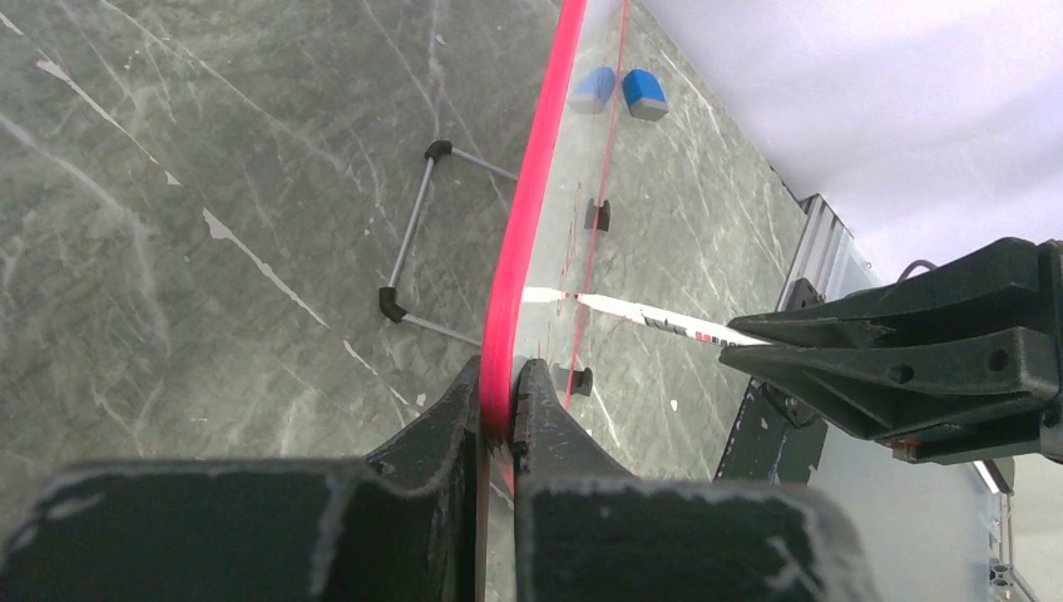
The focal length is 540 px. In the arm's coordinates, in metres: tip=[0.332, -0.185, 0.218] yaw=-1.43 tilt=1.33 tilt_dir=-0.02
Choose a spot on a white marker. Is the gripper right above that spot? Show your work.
White marker: at (673, 322)
Where the gripper would land: (326, 448)
Offset right in the picture ~ 0.122 m
Offset up in the picture ~ 0.053 m
Picture right, in the arm's axes = (cos(yaw), sin(yaw)) = (cos(-1.43), sin(-1.43)) = (0.140, -0.990)
Picture up, in the arm's axes = (-sin(yaw), cos(yaw)) = (0.990, 0.140)
Move = offset right * picture right + offset up * picture up = 0.122 * (0.140, -0.990) + 0.053 * (0.990, 0.140) = (0.070, -0.113) m
Target = tip + move = (0.332, -0.185) + (0.070, -0.113) = (0.402, -0.298) m
Length of the move = sqrt(0.070**2 + (-0.113)**2) = 0.133 m
Lined up (within 0.02 m)? 0.133 >= 0.02, so no
